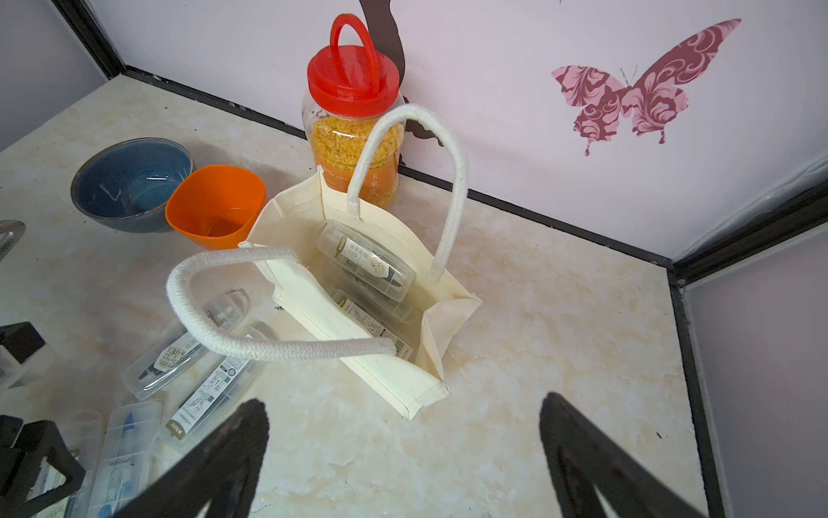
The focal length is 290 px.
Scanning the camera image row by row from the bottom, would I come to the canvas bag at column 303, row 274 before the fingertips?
No.
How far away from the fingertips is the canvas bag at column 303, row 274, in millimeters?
193mm.
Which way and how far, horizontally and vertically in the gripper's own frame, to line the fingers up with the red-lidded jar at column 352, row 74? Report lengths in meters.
0.063m to the left, 0.107m up.
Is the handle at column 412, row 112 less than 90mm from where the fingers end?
No.
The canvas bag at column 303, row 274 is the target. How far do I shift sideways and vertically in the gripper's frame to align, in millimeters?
93mm to the left, 48mm down.
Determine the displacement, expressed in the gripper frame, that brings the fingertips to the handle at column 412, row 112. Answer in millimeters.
4mm to the right, 77mm up, 172mm forward.
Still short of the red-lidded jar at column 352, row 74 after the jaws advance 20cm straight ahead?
Yes.
